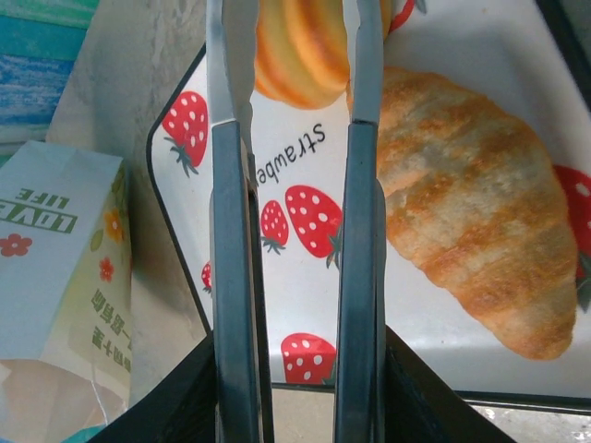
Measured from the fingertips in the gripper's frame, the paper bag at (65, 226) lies 24.7 centimetres left, 10.8 centimetres down and 25.6 centimetres forward.
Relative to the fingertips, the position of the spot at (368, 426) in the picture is lower.
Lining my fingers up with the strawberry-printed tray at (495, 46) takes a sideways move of 7.8 centimetres right.
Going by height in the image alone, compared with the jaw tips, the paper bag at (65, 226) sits higher.
